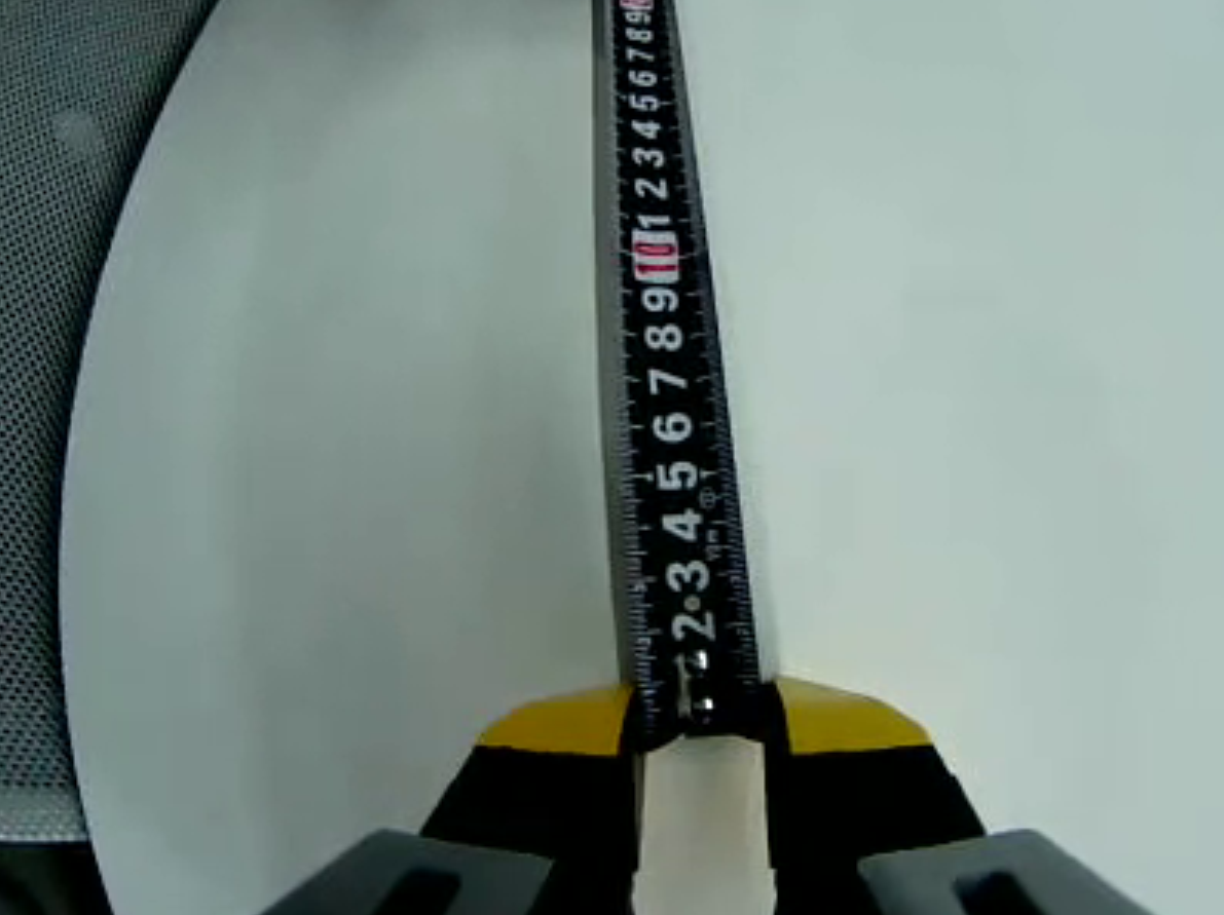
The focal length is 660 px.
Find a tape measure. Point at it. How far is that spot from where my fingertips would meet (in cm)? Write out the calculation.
Where the fingertips would meet: at (703, 679), depth ≈ 12.5 cm
Tape measure: at (676, 494), depth ≈ 12.4 cm
Ahead = object depth - fingertip depth = 12.4 - 12.5 = -0.1 cm
Right of the fingertips ≈ -0.5 cm
Down from the fingertips ≈ -4.0 cm
Distance = √(ahead² + right² + down²) = √((-0.1)² + (-0.5)² + (-4.0)²) = 4.0 cm
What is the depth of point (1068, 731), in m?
0.119
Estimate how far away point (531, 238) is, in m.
0.162
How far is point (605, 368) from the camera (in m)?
0.144
